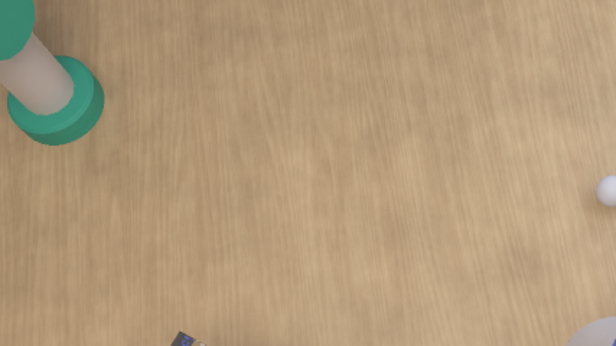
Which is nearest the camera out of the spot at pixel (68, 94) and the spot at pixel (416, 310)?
spot at pixel (416, 310)
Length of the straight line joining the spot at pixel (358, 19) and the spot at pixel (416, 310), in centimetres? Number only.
33.3
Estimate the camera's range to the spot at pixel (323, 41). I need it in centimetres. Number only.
101.0
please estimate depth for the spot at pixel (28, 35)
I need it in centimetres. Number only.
89.4
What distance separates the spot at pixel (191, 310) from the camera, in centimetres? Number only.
91.2
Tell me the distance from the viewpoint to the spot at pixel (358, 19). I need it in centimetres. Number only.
101.3
